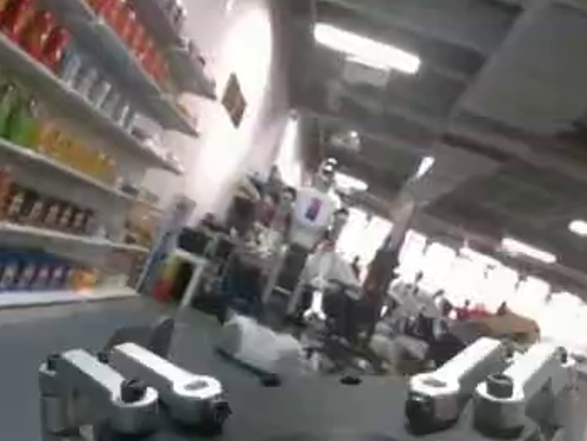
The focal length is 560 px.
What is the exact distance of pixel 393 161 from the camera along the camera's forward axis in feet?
23.792

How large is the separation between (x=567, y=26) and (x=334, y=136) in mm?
3783

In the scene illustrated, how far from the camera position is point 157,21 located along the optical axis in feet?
9.650

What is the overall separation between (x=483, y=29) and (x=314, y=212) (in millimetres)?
2357

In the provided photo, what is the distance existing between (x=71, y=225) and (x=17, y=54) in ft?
5.201

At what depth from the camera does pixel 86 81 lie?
2.830 meters

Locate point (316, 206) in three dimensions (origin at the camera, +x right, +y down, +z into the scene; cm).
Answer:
(17.3, -10.9, 438.2)

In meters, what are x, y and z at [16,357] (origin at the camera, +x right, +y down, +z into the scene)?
(-1.139, 0.558, 2.268)

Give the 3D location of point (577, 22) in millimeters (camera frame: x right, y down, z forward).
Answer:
(1923, -1336, 3767)

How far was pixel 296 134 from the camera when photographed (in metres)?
7.536

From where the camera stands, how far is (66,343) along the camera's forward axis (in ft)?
9.253

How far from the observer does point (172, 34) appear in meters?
3.147

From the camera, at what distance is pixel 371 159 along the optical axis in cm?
728.4

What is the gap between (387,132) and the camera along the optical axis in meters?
7.292

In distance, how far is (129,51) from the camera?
257.0 centimetres
